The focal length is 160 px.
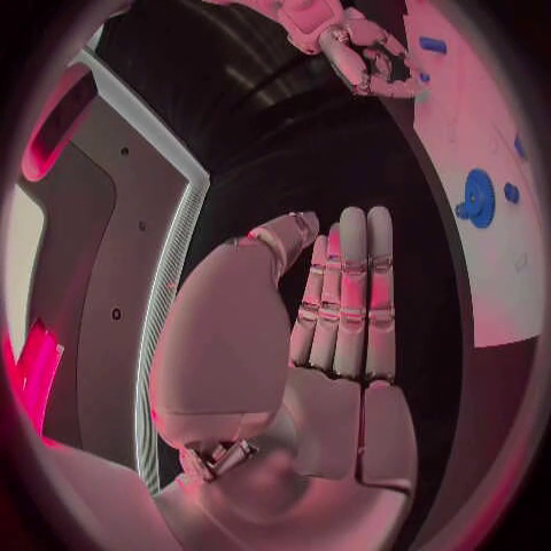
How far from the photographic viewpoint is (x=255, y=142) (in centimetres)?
123.6

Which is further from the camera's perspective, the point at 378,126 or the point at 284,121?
the point at 284,121

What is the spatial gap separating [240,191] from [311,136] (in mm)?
635

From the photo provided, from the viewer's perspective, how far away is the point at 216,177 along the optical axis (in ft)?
5.025

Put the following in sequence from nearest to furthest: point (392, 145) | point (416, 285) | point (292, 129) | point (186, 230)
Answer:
point (416, 285) → point (392, 145) → point (292, 129) → point (186, 230)

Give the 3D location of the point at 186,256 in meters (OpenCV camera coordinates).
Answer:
(-0.900, -0.160, 1.393)

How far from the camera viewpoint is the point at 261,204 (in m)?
0.971

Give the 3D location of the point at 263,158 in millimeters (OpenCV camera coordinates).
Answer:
(-104, -753, 1103)

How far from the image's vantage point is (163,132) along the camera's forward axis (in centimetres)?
110.2

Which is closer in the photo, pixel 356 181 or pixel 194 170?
pixel 356 181

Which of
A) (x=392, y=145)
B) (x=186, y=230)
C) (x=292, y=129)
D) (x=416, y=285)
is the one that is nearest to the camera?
(x=416, y=285)

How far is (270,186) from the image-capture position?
0.966 meters

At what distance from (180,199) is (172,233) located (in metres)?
0.322

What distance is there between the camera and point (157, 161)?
111.4 cm

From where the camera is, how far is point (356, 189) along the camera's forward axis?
63.7 centimetres

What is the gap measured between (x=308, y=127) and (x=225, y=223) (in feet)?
2.799

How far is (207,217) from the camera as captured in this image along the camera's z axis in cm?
136.5

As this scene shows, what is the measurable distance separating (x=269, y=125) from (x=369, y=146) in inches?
33.85

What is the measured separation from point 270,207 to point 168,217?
1103mm

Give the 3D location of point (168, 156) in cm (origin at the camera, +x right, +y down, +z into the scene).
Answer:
(-112.9, -100.1, 119.5)

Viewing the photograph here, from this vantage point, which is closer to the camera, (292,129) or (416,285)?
(416,285)

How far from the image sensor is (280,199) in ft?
2.914

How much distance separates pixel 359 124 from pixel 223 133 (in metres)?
1.215
